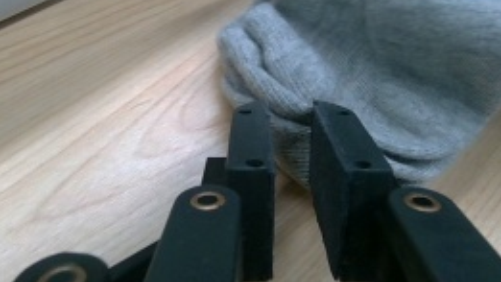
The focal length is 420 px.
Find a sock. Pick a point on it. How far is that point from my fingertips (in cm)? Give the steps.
Where the fingertips would meet: at (287, 137), depth ≈ 11.2 cm
Sock: at (381, 56), depth ≈ 10.5 cm
Forward = object depth − fingertip depth = 10.5 − 11.2 = -0.7 cm
Right of the fingertips ≈ 2.3 cm
Down from the fingertips ≈ -2.1 cm
Straight-line distance = √(forward² + right² + down²) = √((-0.7)² + 2.3² + (-2.1)²) = 3.2 cm
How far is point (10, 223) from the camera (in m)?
0.105
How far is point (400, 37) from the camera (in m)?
0.103
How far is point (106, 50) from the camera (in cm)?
14.0
